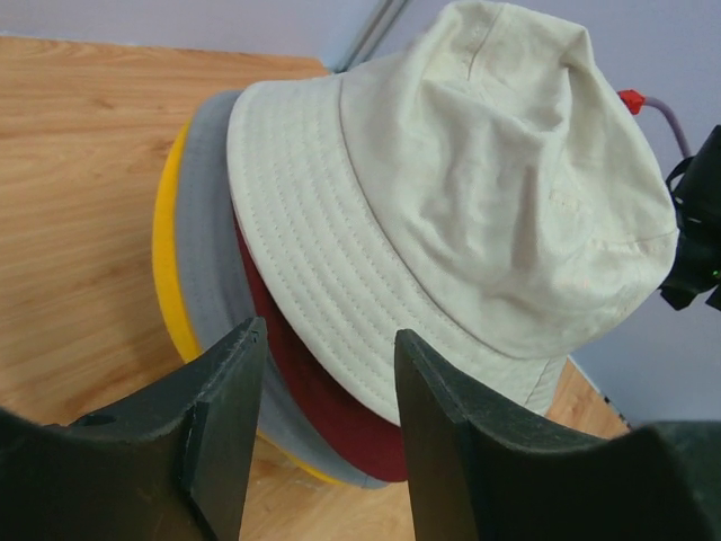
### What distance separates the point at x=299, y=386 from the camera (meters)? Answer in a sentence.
Along the camera's viewing axis, the point at x=299, y=386 is 0.209 m out.

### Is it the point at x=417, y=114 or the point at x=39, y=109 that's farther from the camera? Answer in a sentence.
Looking at the point at x=417, y=114 and the point at x=39, y=109, the one further back is the point at x=39, y=109.

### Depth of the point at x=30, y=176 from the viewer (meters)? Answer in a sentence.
The distance between the lens and the point at x=30, y=176 is 0.355 m.

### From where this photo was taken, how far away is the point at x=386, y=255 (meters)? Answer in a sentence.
Looking through the camera, the point at x=386, y=255 is about 0.205 m away.

